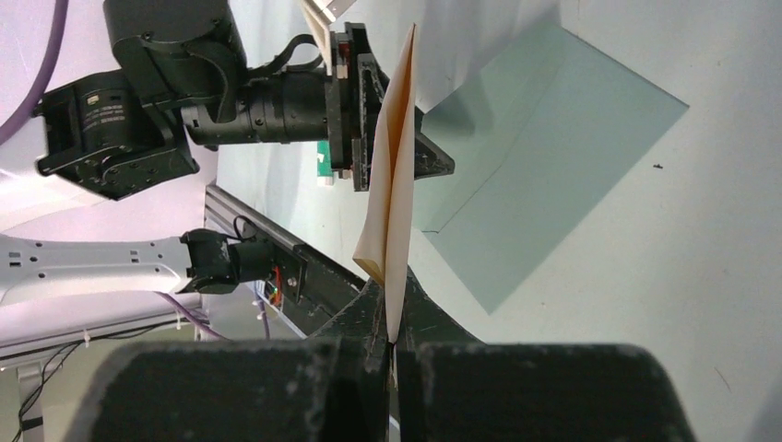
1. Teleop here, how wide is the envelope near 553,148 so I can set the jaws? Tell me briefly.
Around 21.7 cm across.
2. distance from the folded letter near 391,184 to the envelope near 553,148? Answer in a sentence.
The distance is about 24.7 cm.
